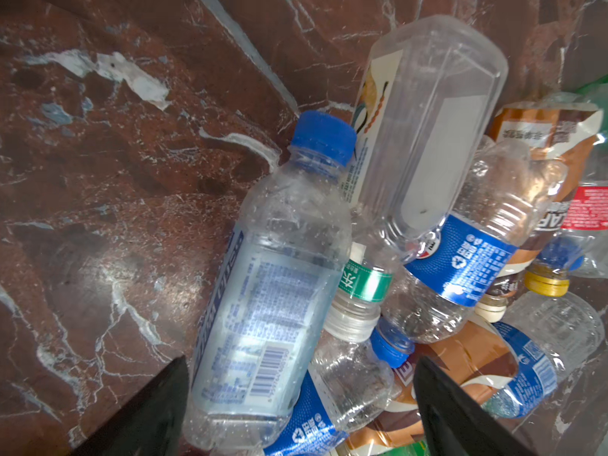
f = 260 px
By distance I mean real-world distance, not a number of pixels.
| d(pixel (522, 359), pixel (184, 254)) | 0.279 m |
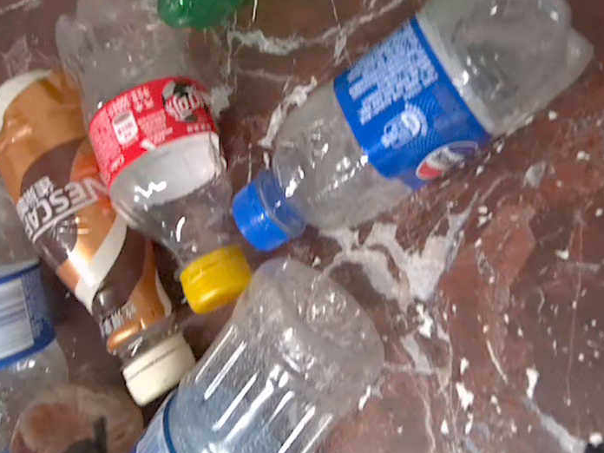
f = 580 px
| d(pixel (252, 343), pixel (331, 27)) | 0.146 m |
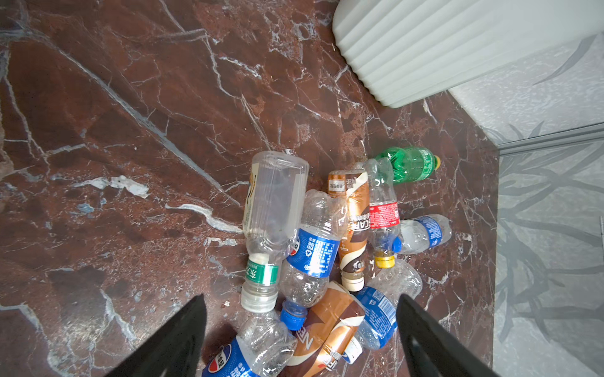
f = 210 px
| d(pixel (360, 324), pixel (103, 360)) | 0.263 m |
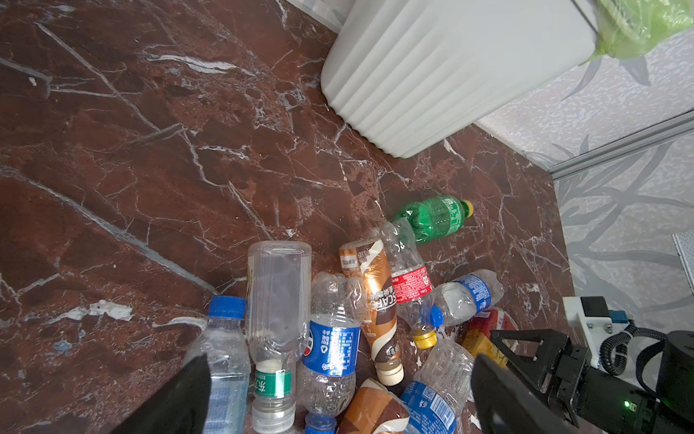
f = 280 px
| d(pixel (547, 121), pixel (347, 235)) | 0.630 m |
